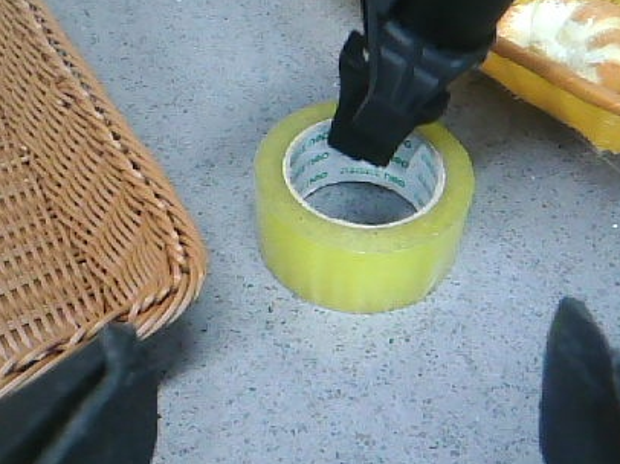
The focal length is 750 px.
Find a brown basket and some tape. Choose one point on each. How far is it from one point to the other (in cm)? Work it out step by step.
Brown basket: pixel (34, 228), depth ≈ 37.8 cm
Tape: pixel (339, 264), depth ≈ 34.7 cm
Offset across the image ≈ 15.5 cm
Depth offset = 37.8 - 34.7 = 3.1 cm
Distance = √(offset across the image² + depth offset²) = √(15.5² + 3.1²) = 15.8 cm
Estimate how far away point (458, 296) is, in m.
0.39
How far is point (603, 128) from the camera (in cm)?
40.9
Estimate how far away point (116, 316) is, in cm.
28.5
